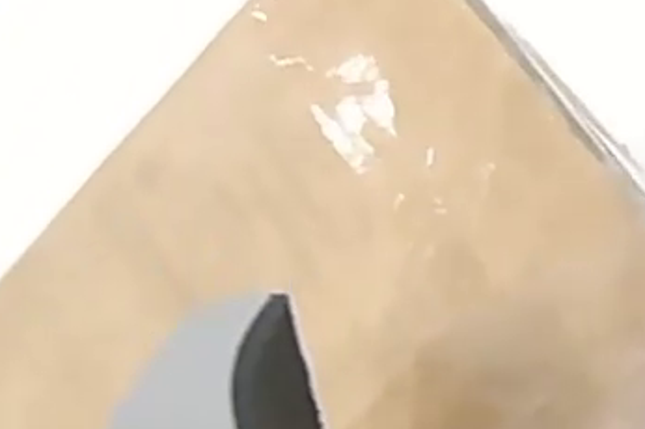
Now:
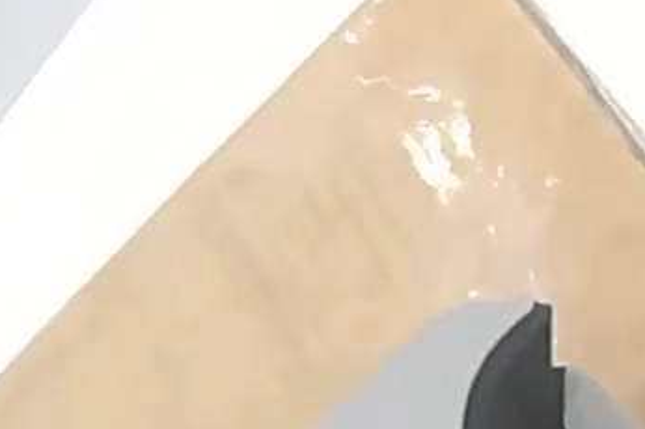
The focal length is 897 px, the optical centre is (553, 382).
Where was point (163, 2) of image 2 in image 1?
[48, 11]
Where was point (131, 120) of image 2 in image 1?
[22, 134]
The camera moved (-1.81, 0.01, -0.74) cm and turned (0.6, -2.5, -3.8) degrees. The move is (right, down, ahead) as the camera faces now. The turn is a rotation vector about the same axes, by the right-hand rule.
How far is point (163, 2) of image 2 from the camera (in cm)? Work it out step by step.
Match in image 1: (48, 11)
Lens distortion: too large to triangulate
Depth by eye ≈ 44.1 cm
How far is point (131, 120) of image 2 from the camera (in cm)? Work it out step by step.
Match in image 1: (22, 134)
Lens distortion: too large to triangulate
Depth by eye ≈ 44.1 cm
